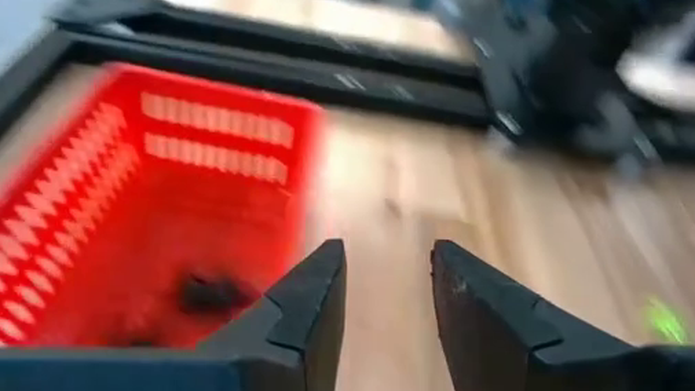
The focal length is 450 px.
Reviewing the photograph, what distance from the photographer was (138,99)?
0.779ft

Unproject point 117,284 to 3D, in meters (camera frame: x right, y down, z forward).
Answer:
(-0.102, 0.040, 0.200)

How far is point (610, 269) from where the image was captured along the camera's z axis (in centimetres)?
26.3

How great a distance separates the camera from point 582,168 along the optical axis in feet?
1.062

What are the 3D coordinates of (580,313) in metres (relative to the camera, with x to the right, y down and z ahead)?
(0.125, 0.063, 0.238)

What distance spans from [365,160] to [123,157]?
140 mm

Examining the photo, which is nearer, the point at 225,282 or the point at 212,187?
the point at 225,282

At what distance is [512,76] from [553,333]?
31.5 centimetres

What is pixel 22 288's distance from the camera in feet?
0.586

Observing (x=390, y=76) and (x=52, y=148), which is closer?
(x=52, y=148)

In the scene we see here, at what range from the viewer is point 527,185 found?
0.300 meters

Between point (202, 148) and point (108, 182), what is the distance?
5.1 cm

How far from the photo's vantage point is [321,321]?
6.8 cm

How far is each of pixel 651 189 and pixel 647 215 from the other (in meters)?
0.032

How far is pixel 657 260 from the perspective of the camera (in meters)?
0.275

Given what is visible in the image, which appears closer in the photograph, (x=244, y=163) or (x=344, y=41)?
(x=244, y=163)

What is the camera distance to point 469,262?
0.090 metres

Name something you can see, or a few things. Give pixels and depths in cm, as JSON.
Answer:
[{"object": "black trinket", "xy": [207, 295], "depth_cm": 20.3}, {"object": "red basket", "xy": [116, 196], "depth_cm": 23.3}]
